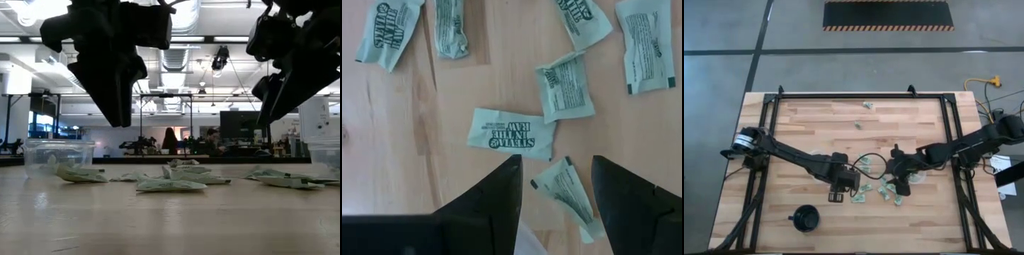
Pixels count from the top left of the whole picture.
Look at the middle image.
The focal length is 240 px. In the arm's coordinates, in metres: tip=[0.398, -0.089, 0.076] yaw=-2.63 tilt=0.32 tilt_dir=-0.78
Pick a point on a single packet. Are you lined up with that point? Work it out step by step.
Single packet: at (565, 192)
Going straight down, the gripper lands at: (558, 147)
Error right in the picture ≈ 0.005 m
Error up in the picture ≈ -0.032 m
Picture right, in the arm's axes = (cos(yaw), sin(yaw)) = (cos(-2.63), sin(-2.63)) = (-0.872, -0.490)
Picture up, in the arm's axes = (-sin(yaw), cos(yaw)) = (0.490, -0.872)
Move = error right · picture right + error up · picture up = 0.005 · (-0.872, -0.490) + (-0.032) · (0.490, -0.872) = (-0.020, 0.025) m
New position = tip + move = (0.398, -0.089) + (-0.020, 0.025) = (0.378, -0.064) m
Distance to move = √((-0.020)² + 0.025²) = 0.032 m
Lined up (within 0.02 m)? 0.032 ≥ 0.02, so no
